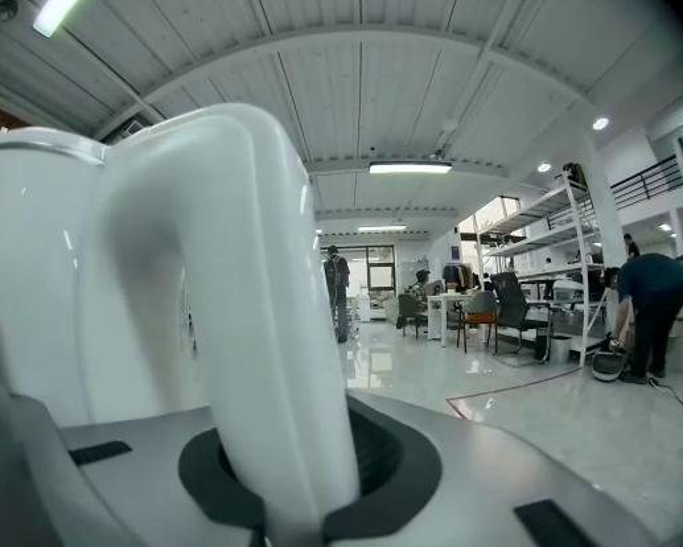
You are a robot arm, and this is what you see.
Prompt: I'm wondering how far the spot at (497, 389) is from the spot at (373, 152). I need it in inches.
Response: 126.6 in

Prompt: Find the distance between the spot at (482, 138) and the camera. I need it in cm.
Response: 235.8 cm

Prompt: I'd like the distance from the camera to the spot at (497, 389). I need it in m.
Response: 1.257 m

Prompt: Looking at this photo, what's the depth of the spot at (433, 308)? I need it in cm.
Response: 338.6 cm

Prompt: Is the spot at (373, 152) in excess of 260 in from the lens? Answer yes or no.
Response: no

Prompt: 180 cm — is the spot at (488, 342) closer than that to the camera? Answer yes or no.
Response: no

